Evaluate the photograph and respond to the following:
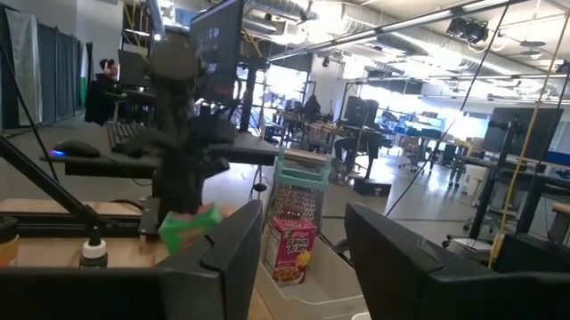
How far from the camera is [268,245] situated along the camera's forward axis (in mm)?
562

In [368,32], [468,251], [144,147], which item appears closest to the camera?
[144,147]

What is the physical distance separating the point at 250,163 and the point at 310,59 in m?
4.75

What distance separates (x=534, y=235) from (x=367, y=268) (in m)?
3.17

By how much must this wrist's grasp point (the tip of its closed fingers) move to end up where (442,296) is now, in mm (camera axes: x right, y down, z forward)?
(19, 6, -57)

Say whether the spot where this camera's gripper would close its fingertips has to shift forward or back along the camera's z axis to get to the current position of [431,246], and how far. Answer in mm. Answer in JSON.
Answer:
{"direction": "back", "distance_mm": 41}

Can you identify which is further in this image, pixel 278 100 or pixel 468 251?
pixel 278 100

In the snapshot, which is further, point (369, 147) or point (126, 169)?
point (369, 147)

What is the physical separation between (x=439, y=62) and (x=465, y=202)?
2.52 metres

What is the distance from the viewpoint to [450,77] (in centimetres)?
531.4

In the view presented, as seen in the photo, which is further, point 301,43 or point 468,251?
point 301,43

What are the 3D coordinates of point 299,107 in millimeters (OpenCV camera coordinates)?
(306, -995, 5242)

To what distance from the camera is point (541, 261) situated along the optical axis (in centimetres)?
183.2

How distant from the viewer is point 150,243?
601mm

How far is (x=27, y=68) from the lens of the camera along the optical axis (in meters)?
4.33

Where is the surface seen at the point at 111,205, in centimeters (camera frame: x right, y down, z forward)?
(-43.1, 11.1, 72.3)

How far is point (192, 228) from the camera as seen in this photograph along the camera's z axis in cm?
41.4

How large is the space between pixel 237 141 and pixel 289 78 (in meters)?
4.47

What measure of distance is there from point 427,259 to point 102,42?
6.34 m

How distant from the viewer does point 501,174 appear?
2.48 meters

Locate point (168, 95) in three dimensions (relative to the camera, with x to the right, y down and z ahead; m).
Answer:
(-0.154, -0.090, 0.390)

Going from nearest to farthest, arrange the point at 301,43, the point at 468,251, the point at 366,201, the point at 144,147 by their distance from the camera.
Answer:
the point at 144,147
the point at 468,251
the point at 366,201
the point at 301,43

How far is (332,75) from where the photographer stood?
545.0cm

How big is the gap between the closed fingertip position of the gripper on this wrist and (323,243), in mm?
483

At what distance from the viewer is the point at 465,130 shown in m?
5.06

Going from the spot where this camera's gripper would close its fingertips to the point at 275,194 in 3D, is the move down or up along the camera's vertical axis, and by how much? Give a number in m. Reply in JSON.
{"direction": "down", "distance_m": 0.048}

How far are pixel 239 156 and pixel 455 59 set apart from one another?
5.39 meters
